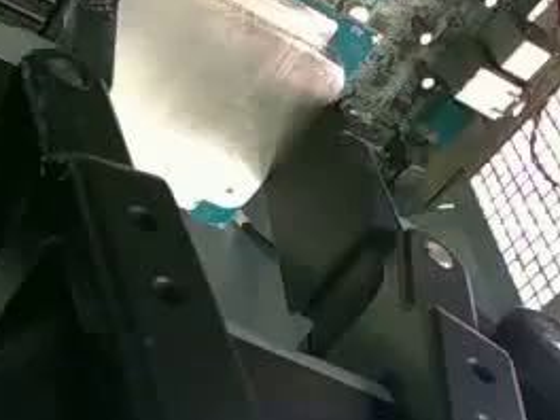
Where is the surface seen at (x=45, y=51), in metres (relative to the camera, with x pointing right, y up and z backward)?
(-0.031, 0.021, -0.109)

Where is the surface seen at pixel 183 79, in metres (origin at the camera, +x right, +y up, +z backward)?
(-0.017, 0.022, -0.143)

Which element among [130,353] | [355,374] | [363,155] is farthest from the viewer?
[363,155]

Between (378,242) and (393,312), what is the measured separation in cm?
1.8

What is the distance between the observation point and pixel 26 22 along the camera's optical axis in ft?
1.086

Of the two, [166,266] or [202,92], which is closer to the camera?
[166,266]

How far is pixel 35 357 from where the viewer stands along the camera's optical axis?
73 mm

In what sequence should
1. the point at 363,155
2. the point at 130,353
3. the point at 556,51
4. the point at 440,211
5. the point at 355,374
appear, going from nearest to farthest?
the point at 130,353, the point at 355,374, the point at 363,155, the point at 556,51, the point at 440,211

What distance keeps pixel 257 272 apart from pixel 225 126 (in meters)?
0.196

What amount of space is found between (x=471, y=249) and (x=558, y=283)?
4.7cm

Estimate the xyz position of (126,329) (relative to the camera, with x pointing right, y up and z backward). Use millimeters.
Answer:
(-13, -10, -72)

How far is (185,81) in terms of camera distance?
5.64 inches

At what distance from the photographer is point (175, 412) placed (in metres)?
0.067

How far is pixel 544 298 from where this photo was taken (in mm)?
307

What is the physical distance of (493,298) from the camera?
32.6cm

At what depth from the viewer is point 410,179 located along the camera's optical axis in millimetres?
376

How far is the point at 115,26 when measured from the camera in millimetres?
131

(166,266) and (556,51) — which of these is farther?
(556,51)

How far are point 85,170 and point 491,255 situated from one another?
0.270 m

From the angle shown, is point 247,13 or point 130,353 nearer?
point 130,353

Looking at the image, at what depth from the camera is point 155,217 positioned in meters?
0.086

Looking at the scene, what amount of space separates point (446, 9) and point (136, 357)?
30.5 cm

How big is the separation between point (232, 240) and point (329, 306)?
227 millimetres
